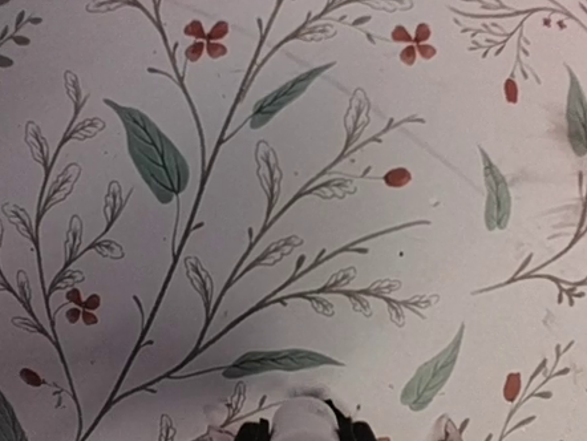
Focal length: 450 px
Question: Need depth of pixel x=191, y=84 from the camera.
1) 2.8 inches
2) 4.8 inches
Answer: 2)

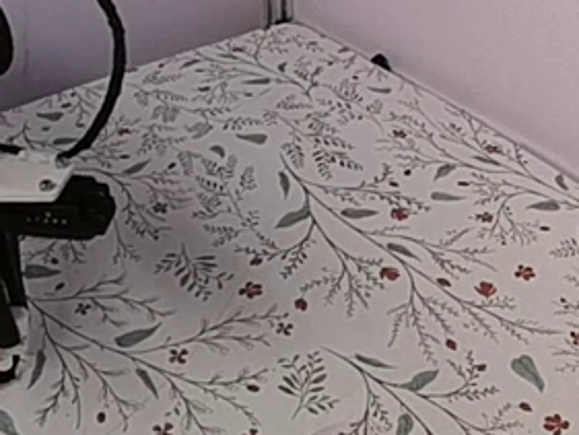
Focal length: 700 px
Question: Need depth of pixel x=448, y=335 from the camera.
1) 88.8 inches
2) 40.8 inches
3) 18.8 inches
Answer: 3)

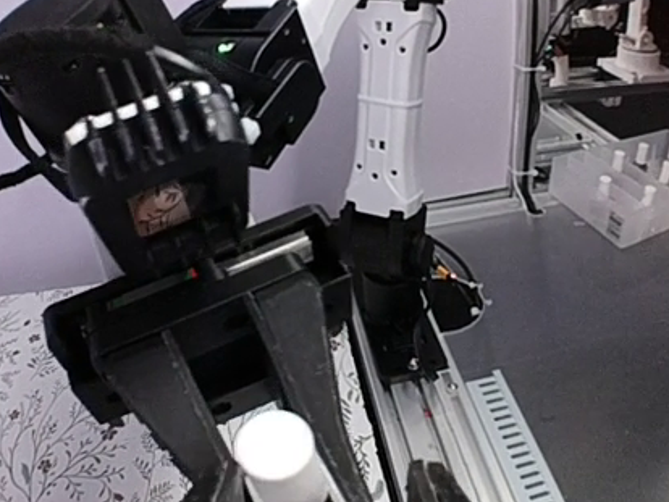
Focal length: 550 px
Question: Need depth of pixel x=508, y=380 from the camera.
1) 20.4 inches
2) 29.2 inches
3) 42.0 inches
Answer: 1)

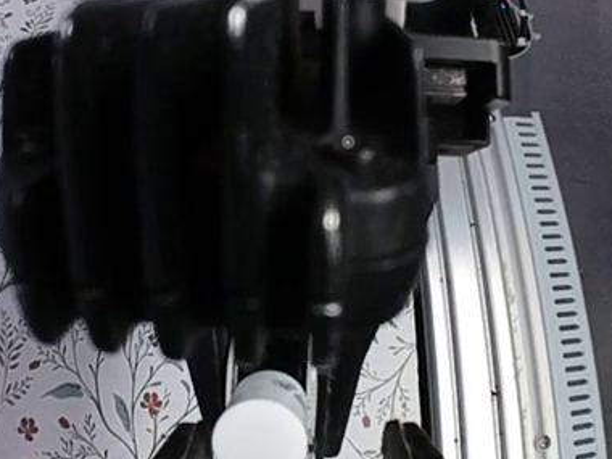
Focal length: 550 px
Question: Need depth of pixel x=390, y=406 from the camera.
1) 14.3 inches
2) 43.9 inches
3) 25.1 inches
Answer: 1)

